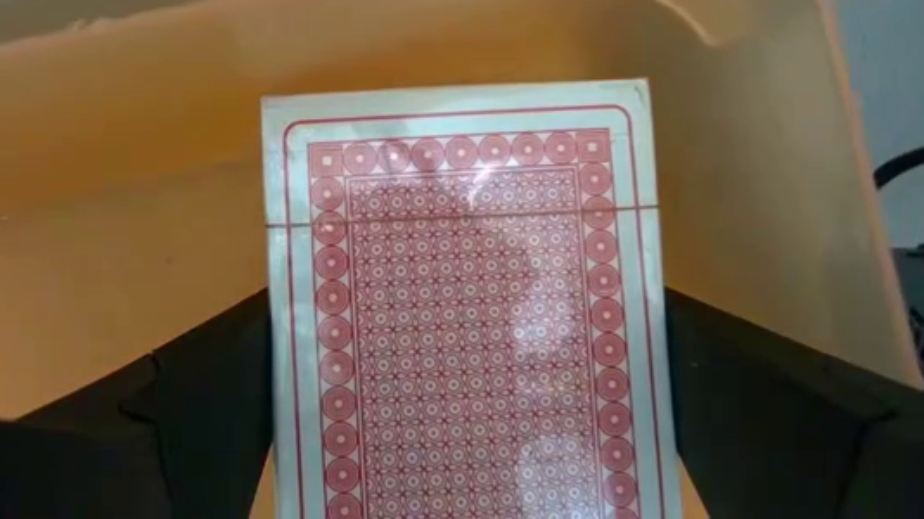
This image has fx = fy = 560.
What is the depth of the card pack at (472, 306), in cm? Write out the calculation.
Actual size ≈ 6.4 cm
Edge pixels: (270, 315), (662, 298)
Size in the image = √((662 − 270)² + (315 − 298)²) = 392 px
Depth = focal length × actual size / size in the image = 560 × 6.4 / 392 = 9.1 cm
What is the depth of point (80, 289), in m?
0.126
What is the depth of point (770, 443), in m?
0.070
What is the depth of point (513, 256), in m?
0.091
